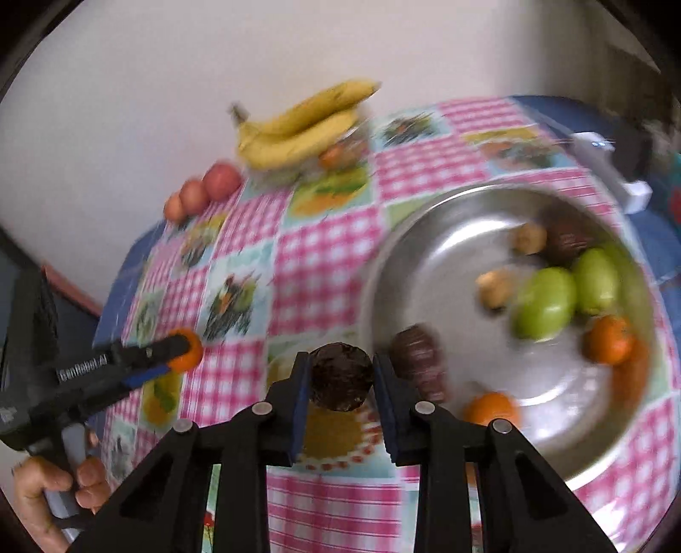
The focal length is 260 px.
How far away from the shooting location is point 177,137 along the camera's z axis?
0.404m

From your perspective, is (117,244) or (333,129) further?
(117,244)

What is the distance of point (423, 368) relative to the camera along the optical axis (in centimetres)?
15.0

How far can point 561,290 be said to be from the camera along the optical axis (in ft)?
0.394

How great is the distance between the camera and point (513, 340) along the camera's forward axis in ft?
0.505

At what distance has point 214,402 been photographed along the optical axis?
0.232 metres

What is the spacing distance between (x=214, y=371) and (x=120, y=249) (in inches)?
32.95

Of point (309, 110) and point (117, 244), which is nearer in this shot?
point (309, 110)

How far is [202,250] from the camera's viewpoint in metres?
0.375

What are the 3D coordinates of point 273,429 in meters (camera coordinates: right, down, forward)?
(-0.020, 0.042, 0.070)

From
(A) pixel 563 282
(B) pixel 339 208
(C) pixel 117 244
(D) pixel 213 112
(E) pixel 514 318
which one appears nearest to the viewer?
(A) pixel 563 282

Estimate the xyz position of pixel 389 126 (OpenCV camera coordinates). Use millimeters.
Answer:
(79, -263, 349)

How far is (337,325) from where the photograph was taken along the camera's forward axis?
0.220m

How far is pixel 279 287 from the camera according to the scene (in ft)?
0.872

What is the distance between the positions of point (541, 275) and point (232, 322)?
292 mm

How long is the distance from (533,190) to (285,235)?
264 millimetres

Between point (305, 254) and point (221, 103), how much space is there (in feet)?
1.236

